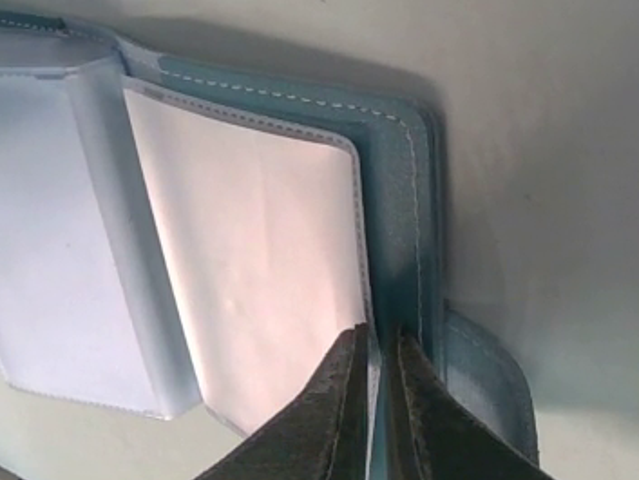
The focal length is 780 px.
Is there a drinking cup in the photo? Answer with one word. No
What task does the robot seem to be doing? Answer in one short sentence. It seems to be handling or about to grip a wallet-like item with pale panels.
Measure pixel (187, 245) to pixel (38, 359), straight line. Use cm. No need to be exact. 7 centimetres
I'm trying to tell which is farther from the camera, the card holder at (415, 185) or pixel (38, 359). pixel (38, 359)
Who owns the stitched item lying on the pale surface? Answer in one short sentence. I can't tell from the photo who owns it.
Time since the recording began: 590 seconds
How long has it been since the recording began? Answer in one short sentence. It has been 590 seconds since the recording began.
